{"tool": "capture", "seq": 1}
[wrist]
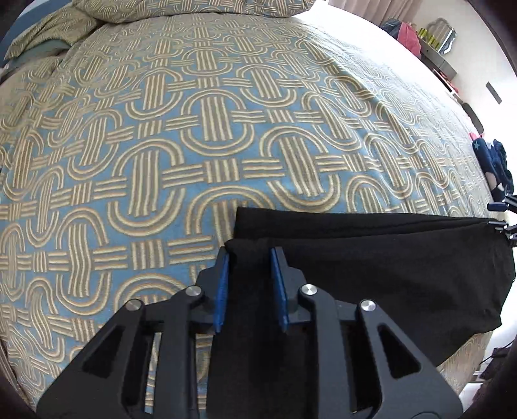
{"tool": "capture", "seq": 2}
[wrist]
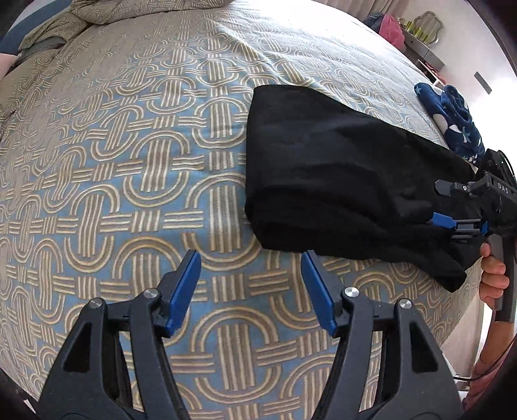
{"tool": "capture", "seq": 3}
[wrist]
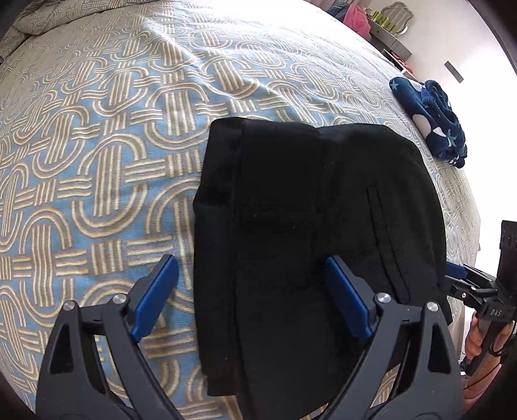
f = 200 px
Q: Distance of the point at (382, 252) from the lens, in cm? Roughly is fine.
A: Around 13 centimetres.
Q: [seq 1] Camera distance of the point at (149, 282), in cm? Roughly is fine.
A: Around 10 centimetres.
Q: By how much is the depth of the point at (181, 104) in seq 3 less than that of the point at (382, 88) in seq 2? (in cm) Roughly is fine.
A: 14 centimetres.
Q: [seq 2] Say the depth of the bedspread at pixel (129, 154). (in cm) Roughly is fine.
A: Around 15 centimetres.
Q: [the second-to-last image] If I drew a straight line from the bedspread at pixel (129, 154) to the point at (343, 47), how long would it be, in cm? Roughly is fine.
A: Around 53 centimetres.
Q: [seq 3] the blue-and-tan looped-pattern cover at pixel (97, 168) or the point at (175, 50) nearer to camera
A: The blue-and-tan looped-pattern cover at pixel (97, 168).
